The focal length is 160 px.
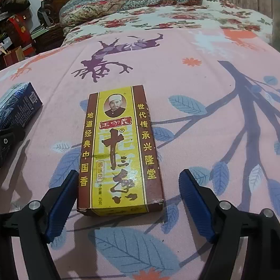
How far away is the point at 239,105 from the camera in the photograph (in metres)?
0.17

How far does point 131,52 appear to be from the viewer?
28.8cm

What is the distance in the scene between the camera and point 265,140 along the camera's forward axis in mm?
137

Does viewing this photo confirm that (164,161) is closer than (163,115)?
Yes

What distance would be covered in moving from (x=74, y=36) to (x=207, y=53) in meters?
0.82

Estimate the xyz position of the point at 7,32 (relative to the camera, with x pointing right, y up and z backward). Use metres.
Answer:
(-1.527, 1.254, -1.110)

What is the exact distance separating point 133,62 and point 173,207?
0.771ft

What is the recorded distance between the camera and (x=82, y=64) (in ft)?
0.93

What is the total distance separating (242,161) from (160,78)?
152 mm

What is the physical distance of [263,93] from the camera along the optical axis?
0.18 meters

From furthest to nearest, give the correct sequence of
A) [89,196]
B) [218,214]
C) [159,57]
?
[159,57], [89,196], [218,214]

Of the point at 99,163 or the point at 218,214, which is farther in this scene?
the point at 99,163

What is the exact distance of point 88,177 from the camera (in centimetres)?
11.1

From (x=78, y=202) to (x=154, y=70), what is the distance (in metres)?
0.21

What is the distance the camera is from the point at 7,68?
1.516ft

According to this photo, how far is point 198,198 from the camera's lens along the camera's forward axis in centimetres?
8.3

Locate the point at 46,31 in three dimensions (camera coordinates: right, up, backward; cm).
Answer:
(-103.8, 122.3, -131.9)

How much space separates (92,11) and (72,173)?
142.5 cm

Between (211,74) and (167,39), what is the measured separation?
18.3cm

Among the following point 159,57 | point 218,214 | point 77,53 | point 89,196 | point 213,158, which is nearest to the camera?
point 218,214

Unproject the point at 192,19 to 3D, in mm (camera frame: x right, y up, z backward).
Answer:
(292, 636, -673)

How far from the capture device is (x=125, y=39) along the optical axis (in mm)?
357

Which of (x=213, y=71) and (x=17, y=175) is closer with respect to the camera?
(x=17, y=175)
